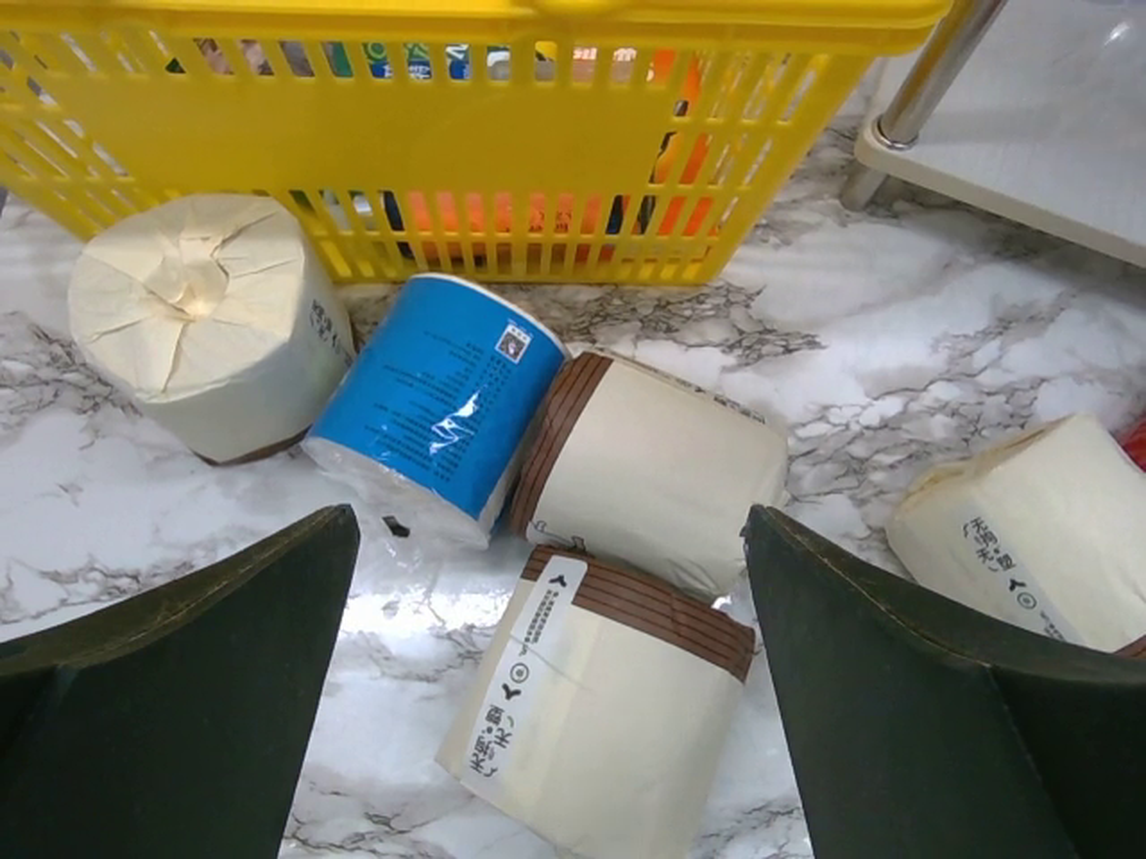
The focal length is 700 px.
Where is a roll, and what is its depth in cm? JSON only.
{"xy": [595, 720], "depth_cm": 28.1}
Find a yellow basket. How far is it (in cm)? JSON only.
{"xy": [595, 142], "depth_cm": 31.8}
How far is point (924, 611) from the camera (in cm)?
8.9
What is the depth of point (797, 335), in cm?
46.5
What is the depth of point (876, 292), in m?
0.480
